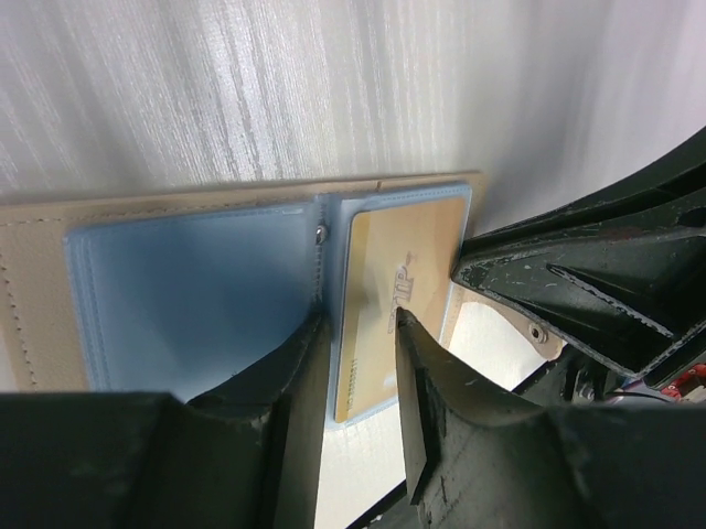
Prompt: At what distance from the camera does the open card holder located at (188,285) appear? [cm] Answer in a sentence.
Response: The open card holder located at (188,285) sits 11.4 cm from the camera.

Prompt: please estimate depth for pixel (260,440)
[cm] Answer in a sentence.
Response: The camera's distance to pixel (260,440) comes out to 5.3 cm.

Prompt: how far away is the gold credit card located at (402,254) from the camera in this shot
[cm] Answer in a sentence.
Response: Relative to the camera, the gold credit card located at (402,254) sits at a depth of 15.5 cm.

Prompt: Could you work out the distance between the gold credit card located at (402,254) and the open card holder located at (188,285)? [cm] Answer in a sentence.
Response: The direct distance between the gold credit card located at (402,254) and the open card holder located at (188,285) works out to 7.4 cm.

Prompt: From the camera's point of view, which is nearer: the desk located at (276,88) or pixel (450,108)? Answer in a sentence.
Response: Looking at the desk located at (276,88) and pixel (450,108), the camera sits closer to the desk located at (276,88).

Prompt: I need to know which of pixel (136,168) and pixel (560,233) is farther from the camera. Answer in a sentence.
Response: Between pixel (136,168) and pixel (560,233), the one lying at greater depth is pixel (560,233).

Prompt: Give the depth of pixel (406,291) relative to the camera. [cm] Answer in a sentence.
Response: The distance from the camera to pixel (406,291) is 16.5 cm.

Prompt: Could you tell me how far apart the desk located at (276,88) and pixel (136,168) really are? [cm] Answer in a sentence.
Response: As the crow flies, the desk located at (276,88) to pixel (136,168) is 3.9 cm.

